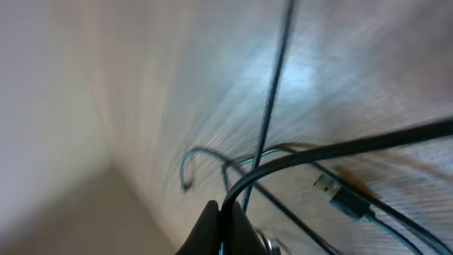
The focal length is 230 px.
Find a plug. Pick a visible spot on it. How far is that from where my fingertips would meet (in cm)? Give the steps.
Where the fingertips would meet: at (223, 211), depth ~ 9.5 cm
Plug: at (354, 207), depth ~ 12.9 cm
Ahead = object depth - fingertip depth = 12.9 - 9.5 = 3.4 cm
Right of the fingertips ~ 7.4 cm
Down from the fingertips ~ 1.1 cm
Total distance = sqrt(ahead**2 + right**2 + down**2) = sqrt(3.4**2 + 7.4**2 + 1.1**2) = 8.2 cm
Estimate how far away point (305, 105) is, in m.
0.13
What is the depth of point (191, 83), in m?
0.20
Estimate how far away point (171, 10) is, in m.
0.17
